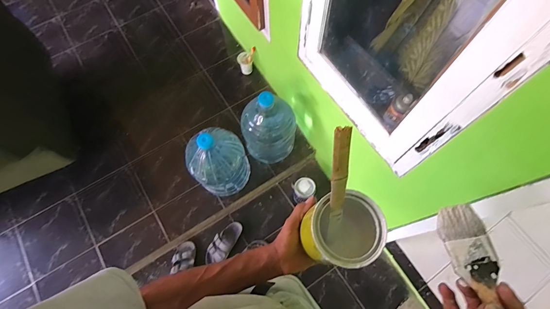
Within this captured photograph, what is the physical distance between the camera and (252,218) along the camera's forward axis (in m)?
1.534

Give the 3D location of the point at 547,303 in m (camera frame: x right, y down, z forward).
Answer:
(1.224, 0.670, 1.304)

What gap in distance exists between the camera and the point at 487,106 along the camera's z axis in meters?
0.537

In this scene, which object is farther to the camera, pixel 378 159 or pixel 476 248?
pixel 378 159

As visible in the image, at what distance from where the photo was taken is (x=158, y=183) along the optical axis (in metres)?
1.503

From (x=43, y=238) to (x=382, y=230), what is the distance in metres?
1.666

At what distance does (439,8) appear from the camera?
26.57 inches

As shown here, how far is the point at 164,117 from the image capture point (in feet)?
5.423

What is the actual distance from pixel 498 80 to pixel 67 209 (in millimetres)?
1759

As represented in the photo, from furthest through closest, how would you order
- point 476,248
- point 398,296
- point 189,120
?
point 189,120, point 398,296, point 476,248

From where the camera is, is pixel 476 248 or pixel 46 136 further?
pixel 46 136

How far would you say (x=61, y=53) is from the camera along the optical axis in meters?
1.834

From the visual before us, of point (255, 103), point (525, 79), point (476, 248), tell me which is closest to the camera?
point (476, 248)

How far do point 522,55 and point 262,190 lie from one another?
47.90 inches

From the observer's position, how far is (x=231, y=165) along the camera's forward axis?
1.177m

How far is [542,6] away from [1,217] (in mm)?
2135

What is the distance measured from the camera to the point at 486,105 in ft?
1.764

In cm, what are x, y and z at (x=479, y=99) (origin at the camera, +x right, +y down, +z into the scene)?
(38.2, -10.3, 54.4)

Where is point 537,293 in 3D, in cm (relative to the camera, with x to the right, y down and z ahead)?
(120.2, 63.5, 133.0)

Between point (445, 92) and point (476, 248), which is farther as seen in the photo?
point (445, 92)

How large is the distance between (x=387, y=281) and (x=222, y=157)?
0.961 m

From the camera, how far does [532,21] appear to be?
1.346ft

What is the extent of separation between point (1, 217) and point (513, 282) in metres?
2.565
